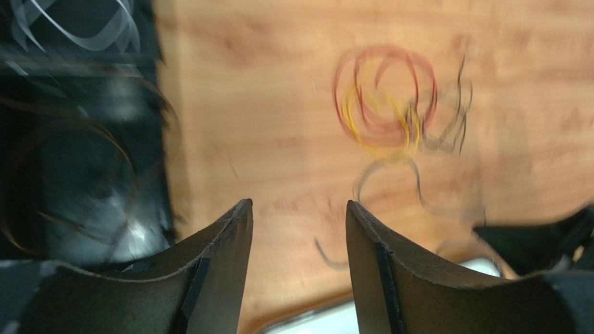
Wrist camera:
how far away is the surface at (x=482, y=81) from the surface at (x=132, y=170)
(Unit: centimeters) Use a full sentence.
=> The direct distance between the surface at (x=132, y=170) and the surface at (x=482, y=81) works out to 45.3 centimeters.
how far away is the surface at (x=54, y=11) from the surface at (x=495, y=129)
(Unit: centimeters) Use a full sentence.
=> The direct distance between the surface at (x=495, y=129) and the surface at (x=54, y=11) works out to 52.3 centimeters.
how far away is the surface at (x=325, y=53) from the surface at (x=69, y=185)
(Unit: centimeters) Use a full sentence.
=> The direct distance between the surface at (x=69, y=185) and the surface at (x=325, y=53) works out to 28.4 centimeters.
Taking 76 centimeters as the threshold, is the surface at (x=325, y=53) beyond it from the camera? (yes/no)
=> no
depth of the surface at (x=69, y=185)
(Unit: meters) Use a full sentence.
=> The surface at (x=69, y=185) appears at a camera distance of 0.267 meters.
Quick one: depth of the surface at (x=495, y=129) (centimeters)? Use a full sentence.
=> Looking through the camera, the surface at (x=495, y=129) is about 43.7 centimeters away.
